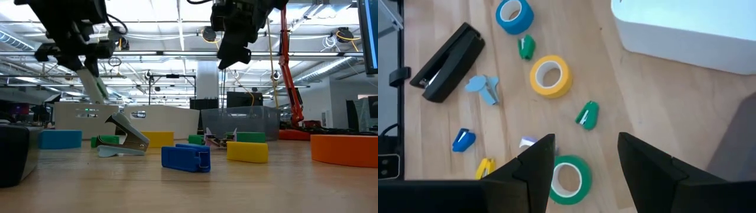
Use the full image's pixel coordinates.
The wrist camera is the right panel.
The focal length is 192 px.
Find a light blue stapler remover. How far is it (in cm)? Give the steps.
Position in the image: (485, 89)
Endpoints: (465, 90), (496, 90)
Apparent size = 496 - 465 = 31 px
Actual size ≈ 4.8 cm
Depth = focal length × actual size / apparent size = 192 × 4.8 / 31 = 29.7 cm
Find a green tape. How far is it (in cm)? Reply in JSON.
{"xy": [570, 178], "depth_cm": 26.7}
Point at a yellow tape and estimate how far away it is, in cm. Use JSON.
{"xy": [550, 76], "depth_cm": 30.6}
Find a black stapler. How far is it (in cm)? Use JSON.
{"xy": [449, 61], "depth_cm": 33.6}
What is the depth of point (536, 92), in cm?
31.0
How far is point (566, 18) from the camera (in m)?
0.322
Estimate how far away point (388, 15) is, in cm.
43.5
